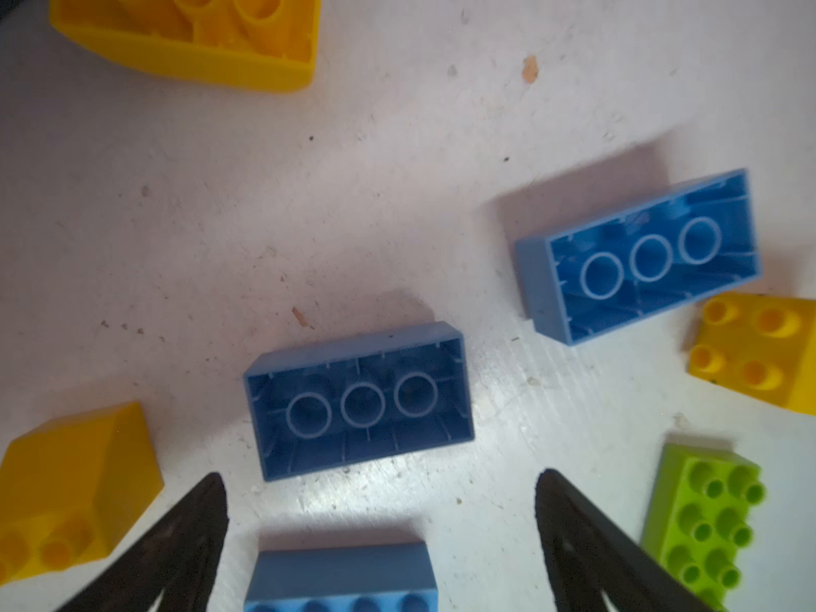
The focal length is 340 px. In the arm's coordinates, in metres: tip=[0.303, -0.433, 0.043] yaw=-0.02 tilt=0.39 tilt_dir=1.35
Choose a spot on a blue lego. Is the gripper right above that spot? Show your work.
Blue lego: at (368, 579)
Where the gripper would land: (365, 441)
Gap right in the image ≈ 0.000 m
Gap up in the image ≈ -0.040 m
Image right, in the arm's axes = (cos(yaw), sin(yaw)) = (cos(-0.02), sin(-0.02)) = (1.000, -0.020)
Image up, in the arm's axes = (-sin(yaw), cos(yaw)) = (0.020, 1.000)
Move = gap right × image right + gap up × image up = 0.000 × (1.000, -0.020) + (-0.040) × (0.020, 1.000) = (-0.001, -0.040) m
New position = tip + move = (0.303, -0.433) + (-0.001, -0.040) = (0.302, -0.473) m
Distance to move = √((-0.001)² + (-0.040)²) = 0.040 m
Lined up (within 0.02 m)? 0.040 ≥ 0.02, so no
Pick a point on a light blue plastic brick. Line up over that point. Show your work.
Light blue plastic brick: at (670, 251)
Where the gripper would land: (365, 441)
Gap right in the image ≈ 0.091 m
Gap up in the image ≈ 0.064 m
Image right, in the arm's axes = (cos(yaw), sin(yaw)) = (cos(-0.02), sin(-0.02)) = (1.000, -0.020)
Image up, in the arm's axes = (-sin(yaw), cos(yaw)) = (0.020, 1.000)
Move = gap right × image right + gap up × image up = 0.091 × (1.000, -0.020) + 0.064 × (0.020, 1.000) = (0.092, 0.062) m
New position = tip + move = (0.303, -0.433) + (0.092, 0.062) = (0.395, -0.371) m
Distance to move = √(0.092² + 0.062²) = 0.111 m
Lined up to begin with (within 0.02 m)? 0.111 ≥ 0.02, so no
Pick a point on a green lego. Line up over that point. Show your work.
Green lego: at (708, 489)
Where the gripper would land: (365, 441)
Gap right in the image ≈ 0.127 m
Gap up in the image ≈ -0.018 m
Image right, in the arm's axes = (cos(yaw), sin(yaw)) = (cos(-0.02), sin(-0.02)) = (1.000, -0.020)
Image up, in the arm's axes = (-sin(yaw), cos(yaw)) = (0.020, 1.000)
Move = gap right × image right + gap up × image up = 0.127 × (1.000, -0.020) + (-0.018) × (0.020, 1.000) = (0.127, -0.021) m
New position = tip + move = (0.303, -0.433) + (0.127, -0.021) = (0.430, -0.454) m
Distance to move = √(0.127² + (-0.021)²) = 0.129 m
Lined up to begin with (within 0.02 m)? 0.129 ≥ 0.02, so no
